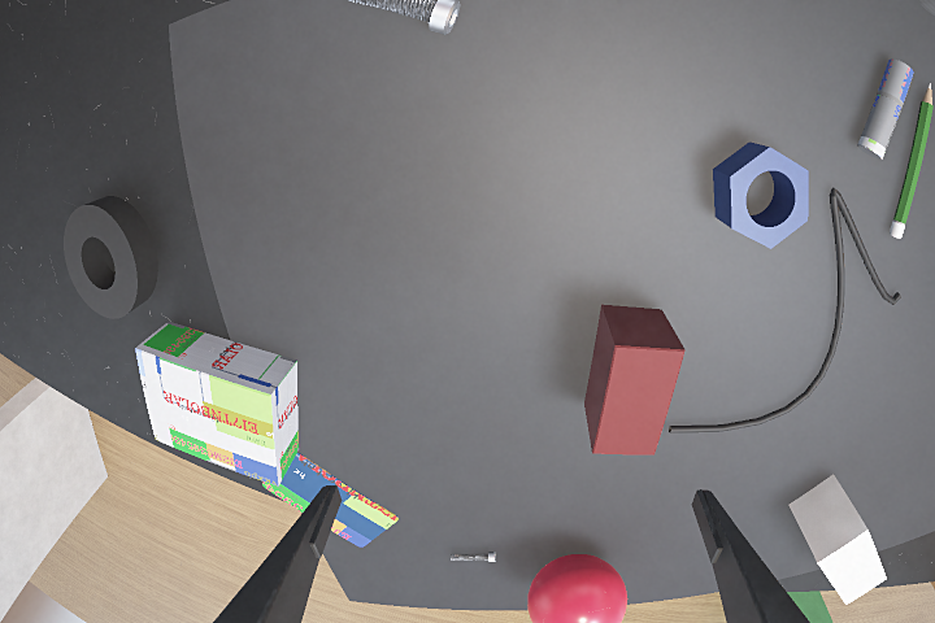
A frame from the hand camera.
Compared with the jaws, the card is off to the left.
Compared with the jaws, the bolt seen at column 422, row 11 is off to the left.
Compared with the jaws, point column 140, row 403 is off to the left.
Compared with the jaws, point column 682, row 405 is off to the right.
